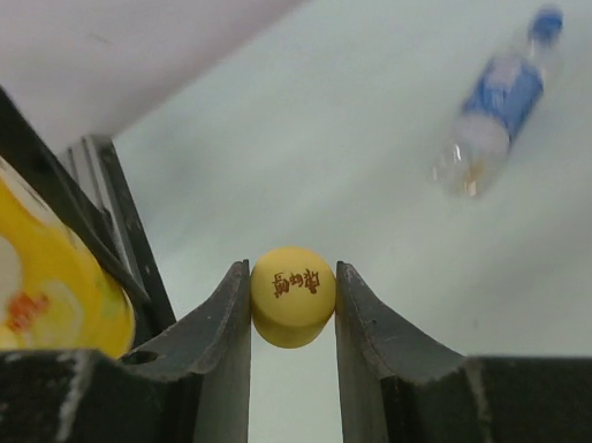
| camera range to the spot at (x=295, y=122) | 23.4 inches. |
| the spot at (x=221, y=317) distance from viewpoint | 3.8 inches. |
| front-most of the spot at (x=403, y=209), the spot at (x=212, y=157) | The spot at (x=403, y=209). |
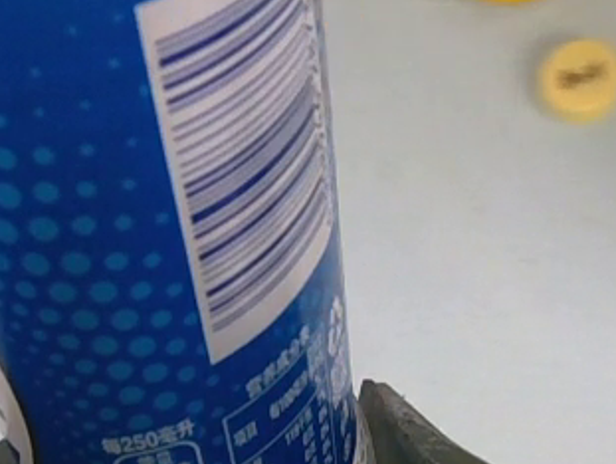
| camera range to the spot at (x=157, y=209) | 2.6 inches. |
| the spot at (x=2, y=457) distance from viewpoint | 4.0 inches. |
| front-most of the spot at (x=238, y=26), the spot at (x=486, y=44) | The spot at (x=238, y=26). |
